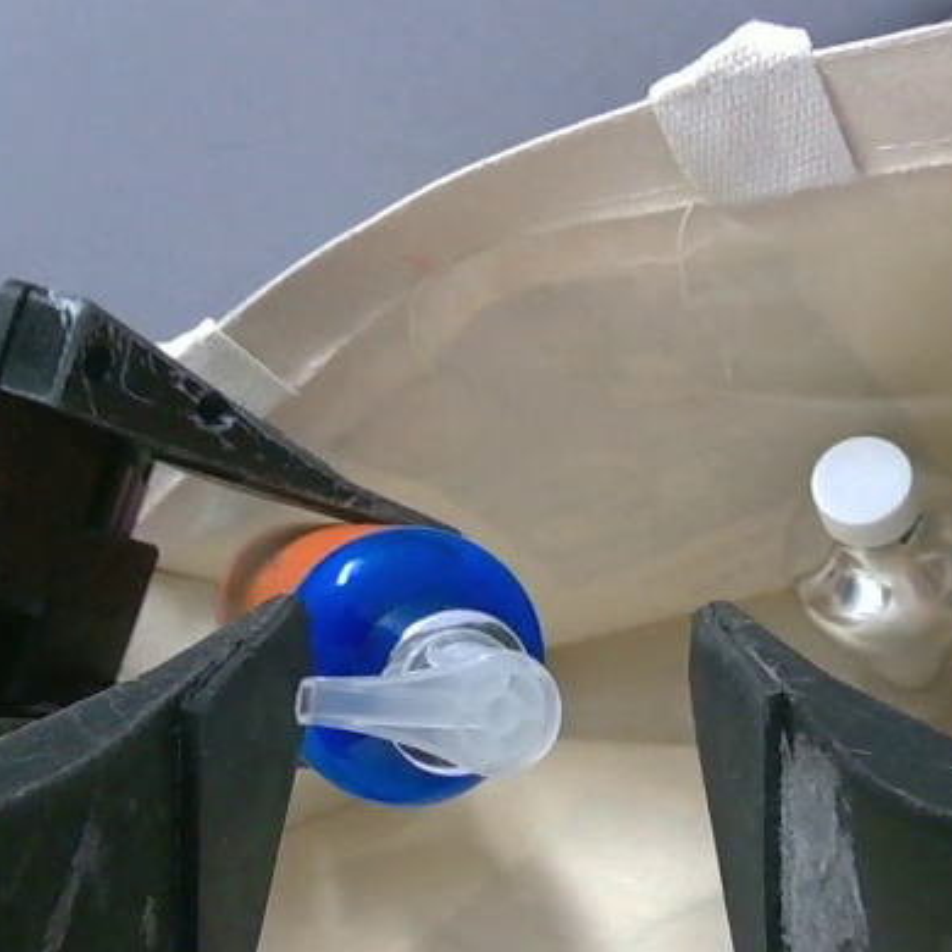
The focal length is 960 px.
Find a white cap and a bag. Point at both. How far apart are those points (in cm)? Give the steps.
White cap: pixel (865, 484), depth ≈ 29.3 cm
Bag: pixel (716, 335), depth ≈ 29.2 cm
Difference across the image ≈ 6.4 cm
Depth difference = 29.3 - 29.2 = 0.1 cm
Straight-line distance = √(difference across the image² + depth difference²) = √(6.4² + 0.1²) = 6.4 cm
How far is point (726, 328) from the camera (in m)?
0.29
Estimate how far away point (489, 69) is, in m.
0.56
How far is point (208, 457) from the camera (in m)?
0.22
